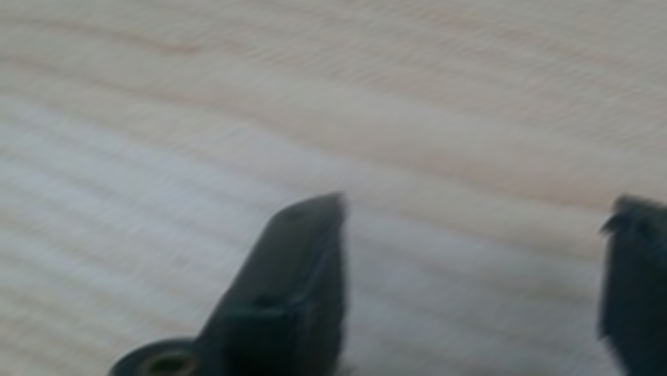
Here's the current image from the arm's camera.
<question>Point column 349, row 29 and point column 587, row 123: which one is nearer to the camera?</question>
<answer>That's point column 587, row 123.</answer>
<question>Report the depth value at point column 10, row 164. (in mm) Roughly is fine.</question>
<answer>Approximately 155 mm.</answer>
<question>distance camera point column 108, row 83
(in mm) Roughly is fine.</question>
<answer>166 mm from the camera.</answer>
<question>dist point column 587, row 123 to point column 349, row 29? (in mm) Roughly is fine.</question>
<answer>62 mm</answer>
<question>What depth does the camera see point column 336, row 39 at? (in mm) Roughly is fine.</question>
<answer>168 mm.</answer>
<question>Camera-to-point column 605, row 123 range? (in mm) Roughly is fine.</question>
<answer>That's 146 mm.</answer>
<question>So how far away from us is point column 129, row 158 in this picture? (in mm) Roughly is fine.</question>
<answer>153 mm, roughly.</answer>
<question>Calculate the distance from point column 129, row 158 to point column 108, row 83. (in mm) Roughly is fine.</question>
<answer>~24 mm</answer>
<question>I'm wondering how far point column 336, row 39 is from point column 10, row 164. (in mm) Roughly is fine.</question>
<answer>78 mm or so.</answer>
